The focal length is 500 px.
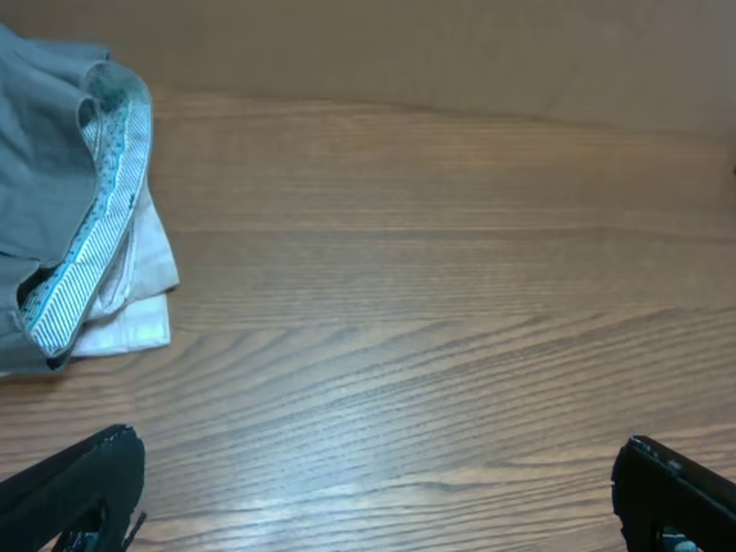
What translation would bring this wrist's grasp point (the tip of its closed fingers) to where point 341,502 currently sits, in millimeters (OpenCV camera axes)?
(-20, 121, 246)

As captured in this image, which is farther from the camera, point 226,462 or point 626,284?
point 626,284

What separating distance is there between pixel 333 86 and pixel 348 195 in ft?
0.402

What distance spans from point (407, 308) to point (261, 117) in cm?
23.5

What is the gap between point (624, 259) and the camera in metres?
0.526

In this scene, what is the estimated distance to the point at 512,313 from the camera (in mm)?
454

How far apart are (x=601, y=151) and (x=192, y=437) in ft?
1.820

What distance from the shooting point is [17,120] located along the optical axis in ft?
1.027

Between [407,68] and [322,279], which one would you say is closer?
[322,279]

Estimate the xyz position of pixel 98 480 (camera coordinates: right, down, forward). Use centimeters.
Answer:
(-4.4, 3.4, 8.2)

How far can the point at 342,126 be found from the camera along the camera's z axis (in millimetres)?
508

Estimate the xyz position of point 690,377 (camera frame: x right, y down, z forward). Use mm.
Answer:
(315, 100, 474)

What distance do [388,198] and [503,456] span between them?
0.250 m

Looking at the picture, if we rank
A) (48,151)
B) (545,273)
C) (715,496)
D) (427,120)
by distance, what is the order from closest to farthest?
(715,496) → (48,151) → (545,273) → (427,120)

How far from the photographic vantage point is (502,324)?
1.461 ft

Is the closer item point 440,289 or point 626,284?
point 440,289

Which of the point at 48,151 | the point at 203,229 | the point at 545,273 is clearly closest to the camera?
the point at 48,151

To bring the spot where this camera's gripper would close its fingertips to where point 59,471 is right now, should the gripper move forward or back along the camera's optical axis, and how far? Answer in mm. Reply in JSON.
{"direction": "back", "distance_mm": 22}

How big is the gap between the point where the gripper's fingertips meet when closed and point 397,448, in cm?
29.0

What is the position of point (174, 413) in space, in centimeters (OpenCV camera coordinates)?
(-13.1, 9.3, 34.1)

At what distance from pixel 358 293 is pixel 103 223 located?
7.69 inches

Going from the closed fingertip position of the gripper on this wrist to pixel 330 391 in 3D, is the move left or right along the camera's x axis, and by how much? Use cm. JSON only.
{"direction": "left", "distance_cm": 3.0}

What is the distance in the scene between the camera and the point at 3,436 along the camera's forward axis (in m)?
0.309

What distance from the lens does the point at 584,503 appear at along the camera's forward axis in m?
0.385

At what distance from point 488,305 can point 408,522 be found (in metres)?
0.196

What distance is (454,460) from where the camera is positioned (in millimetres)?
375

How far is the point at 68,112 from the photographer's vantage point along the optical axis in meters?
0.301
